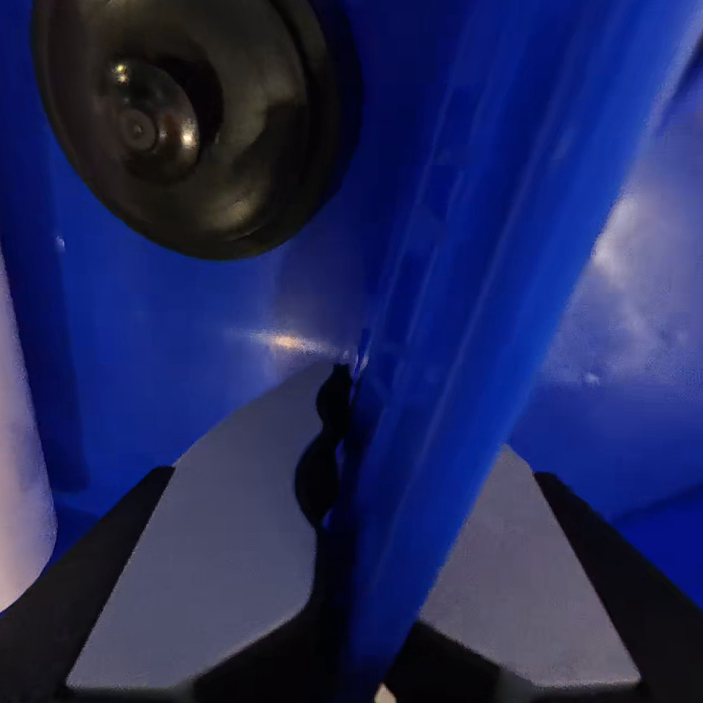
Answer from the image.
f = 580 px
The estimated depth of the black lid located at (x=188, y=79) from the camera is 4 in.
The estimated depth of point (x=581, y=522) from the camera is 3 in.
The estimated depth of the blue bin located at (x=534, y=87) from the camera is 2 in.
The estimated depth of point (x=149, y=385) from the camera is 7 in.
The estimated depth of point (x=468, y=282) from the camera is 2 in.
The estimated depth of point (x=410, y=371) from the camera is 3 in.
